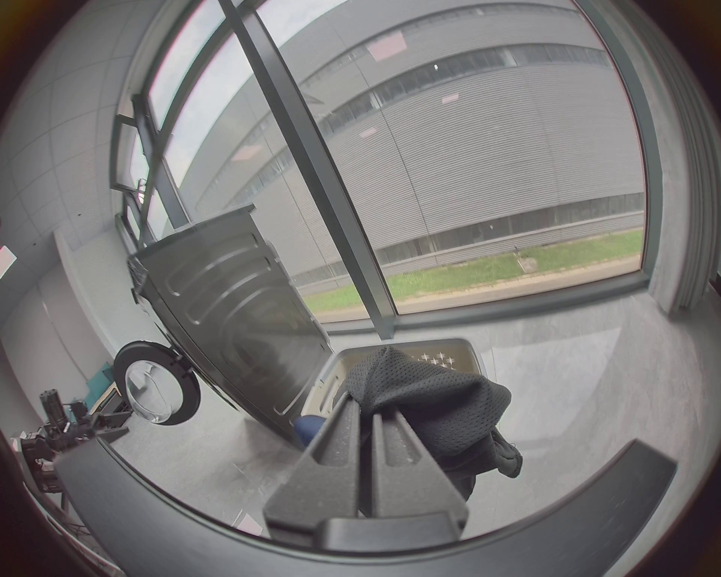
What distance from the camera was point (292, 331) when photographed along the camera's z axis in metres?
0.63

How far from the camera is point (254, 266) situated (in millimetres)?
548

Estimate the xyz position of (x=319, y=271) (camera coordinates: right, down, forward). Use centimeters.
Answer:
(-24.7, -9.8, 112.3)

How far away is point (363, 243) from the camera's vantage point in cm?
88.0

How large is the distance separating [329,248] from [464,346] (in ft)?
2.62

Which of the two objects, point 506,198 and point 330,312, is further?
point 330,312

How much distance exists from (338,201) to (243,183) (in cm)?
68.1

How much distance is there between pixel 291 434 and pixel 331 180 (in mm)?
957

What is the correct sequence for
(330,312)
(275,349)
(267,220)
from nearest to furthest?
(275,349)
(267,220)
(330,312)

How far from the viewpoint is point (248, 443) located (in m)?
0.70

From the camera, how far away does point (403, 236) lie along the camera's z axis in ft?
2.79

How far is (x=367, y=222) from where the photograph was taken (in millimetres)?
869

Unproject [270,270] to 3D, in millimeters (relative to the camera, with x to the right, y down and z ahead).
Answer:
(-294, -58, 596)

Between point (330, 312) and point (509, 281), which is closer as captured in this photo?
point (509, 281)

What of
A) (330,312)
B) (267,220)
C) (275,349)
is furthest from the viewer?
(330,312)

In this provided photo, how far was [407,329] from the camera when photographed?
1012mm

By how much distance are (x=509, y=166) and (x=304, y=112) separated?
0.84 m

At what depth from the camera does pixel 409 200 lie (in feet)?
2.47

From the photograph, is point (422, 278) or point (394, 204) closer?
point (394, 204)

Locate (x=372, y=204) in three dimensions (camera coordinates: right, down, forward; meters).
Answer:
(0.047, -0.367, 0.816)

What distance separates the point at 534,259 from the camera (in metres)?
0.68

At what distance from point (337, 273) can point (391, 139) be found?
71.2 centimetres

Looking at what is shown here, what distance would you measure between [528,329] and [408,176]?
819 mm
